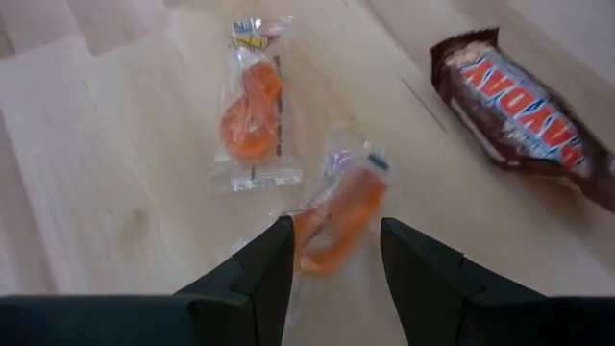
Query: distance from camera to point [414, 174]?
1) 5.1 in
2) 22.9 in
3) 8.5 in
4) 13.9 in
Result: 1
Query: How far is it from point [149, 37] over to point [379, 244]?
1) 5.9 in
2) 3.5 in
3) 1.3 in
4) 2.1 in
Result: 1
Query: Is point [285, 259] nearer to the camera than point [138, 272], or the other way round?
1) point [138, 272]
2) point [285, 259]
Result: 2
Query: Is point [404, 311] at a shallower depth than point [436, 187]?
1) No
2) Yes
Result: 2
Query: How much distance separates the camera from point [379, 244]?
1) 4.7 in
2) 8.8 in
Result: 1
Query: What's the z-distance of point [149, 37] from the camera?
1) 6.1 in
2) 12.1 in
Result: 1
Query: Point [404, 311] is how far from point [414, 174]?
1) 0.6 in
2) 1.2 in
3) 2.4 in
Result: 3
